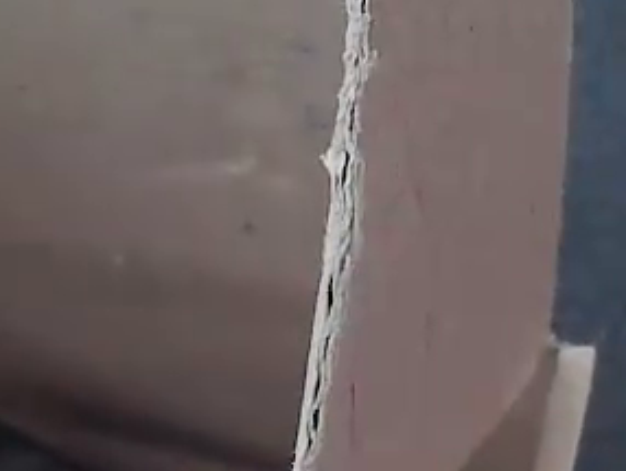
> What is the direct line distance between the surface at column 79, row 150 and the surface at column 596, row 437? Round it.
6 inches.
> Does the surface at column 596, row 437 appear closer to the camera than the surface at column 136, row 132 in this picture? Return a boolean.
False
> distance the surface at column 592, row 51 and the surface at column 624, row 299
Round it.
3 inches.
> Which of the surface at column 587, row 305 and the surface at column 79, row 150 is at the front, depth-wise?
The surface at column 79, row 150.
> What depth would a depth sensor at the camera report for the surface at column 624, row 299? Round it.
12 inches.
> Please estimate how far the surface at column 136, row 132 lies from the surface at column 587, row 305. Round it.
6 inches.
